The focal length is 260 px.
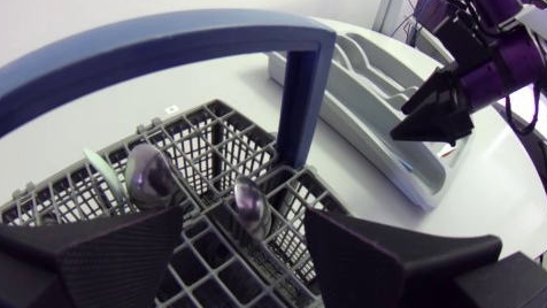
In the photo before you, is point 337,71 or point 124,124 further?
point 337,71

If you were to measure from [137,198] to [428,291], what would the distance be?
12.2 centimetres

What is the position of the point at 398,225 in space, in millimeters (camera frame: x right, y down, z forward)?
(150, 86, 278)

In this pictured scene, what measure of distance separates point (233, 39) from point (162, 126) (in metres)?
0.114

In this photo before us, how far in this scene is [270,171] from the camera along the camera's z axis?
149 millimetres

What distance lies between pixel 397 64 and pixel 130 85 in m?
0.523

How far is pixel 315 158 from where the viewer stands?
1.078ft

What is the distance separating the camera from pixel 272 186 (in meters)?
0.150

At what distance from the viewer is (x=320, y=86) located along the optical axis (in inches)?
4.42

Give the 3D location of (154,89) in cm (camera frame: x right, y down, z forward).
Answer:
(-18.7, -10.2, 37.2)

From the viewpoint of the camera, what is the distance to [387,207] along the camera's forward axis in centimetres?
29.4

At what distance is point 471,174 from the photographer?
36.6 centimetres

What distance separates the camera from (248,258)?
0.115m

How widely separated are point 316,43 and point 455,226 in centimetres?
34.1

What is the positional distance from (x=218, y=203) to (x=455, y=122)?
0.204 meters

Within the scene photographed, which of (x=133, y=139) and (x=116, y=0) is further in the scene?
(x=116, y=0)

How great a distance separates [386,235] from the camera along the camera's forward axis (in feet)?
0.209

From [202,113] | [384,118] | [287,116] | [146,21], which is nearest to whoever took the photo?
[146,21]

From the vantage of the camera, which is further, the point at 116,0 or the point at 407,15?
the point at 407,15

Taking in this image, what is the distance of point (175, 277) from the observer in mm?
99

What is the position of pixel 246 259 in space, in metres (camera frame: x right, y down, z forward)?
(-0.012, 0.049, 0.115)

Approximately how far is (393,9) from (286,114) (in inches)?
33.54

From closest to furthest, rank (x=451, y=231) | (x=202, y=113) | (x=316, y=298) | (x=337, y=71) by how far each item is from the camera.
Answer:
1. (x=316, y=298)
2. (x=202, y=113)
3. (x=451, y=231)
4. (x=337, y=71)
